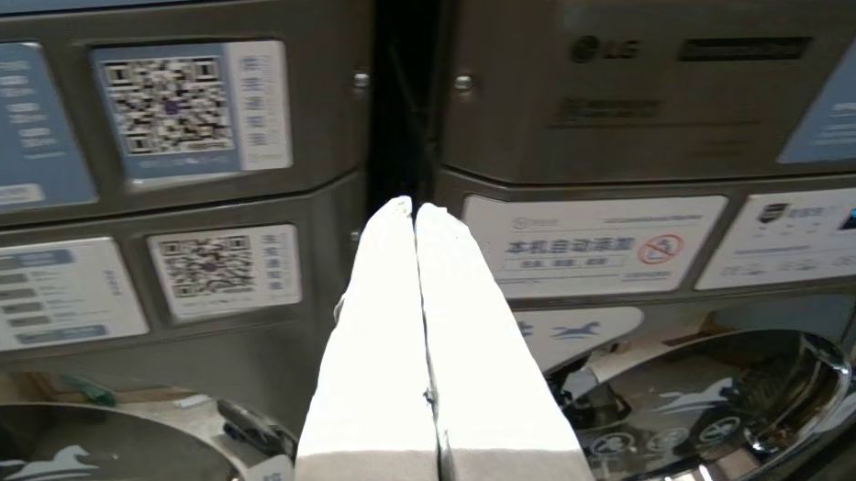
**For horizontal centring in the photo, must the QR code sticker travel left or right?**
right

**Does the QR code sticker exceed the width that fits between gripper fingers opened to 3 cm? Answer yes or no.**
yes

